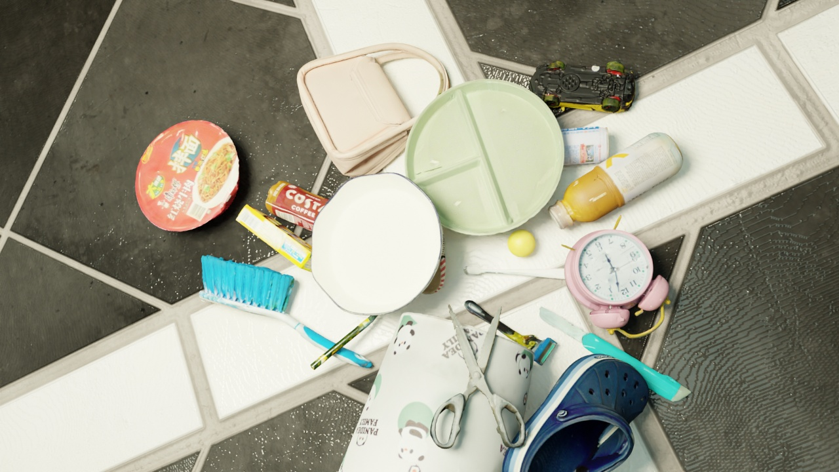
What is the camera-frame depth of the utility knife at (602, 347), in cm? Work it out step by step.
Edges: (539, 314), (684, 397)
Actual size parallel to the image plane ≈ 23.0 cm
Size in the image = sqrt((684 - 539)^2 + (397 - 314)^2) = 167 px
Focal length ≈ 600 px
Distance = focal length * actual size / size in the image = 600 * 23.0 / 167 = 82.6 cm
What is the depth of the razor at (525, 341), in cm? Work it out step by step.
Edges: (468, 300), (547, 359)
Actual size parallel to the image plane ≈ 14.1 cm
Size in the image = sqrt((547 - 468)^2 + (359 - 300)^2) = 99 px
Distance = focal length * actual size / size in the image = 600 * 14.1 / 99 = 85.5 cm
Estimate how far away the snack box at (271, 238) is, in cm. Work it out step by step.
Edges: (240, 210), (310, 262)
Actual size parallel to the image plane ≈ 13.5 cm
Size in the image = sqrt((310 - 240)^2 + (262 - 210)^2) = 87 px
Distance = focal length * actual size / size in the image = 600 * 13.5 / 87 = 93.1 cm
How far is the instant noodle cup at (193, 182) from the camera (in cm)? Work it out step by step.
Edges: (186, 121), (186, 231)
Actual size parallel to the image plane ≈ 18.6 cm
Size in the image = 231 - 121 = 110 px
Distance = focal length * actual size / size in the image = 600 * 18.6 / 110 = 101.5 cm
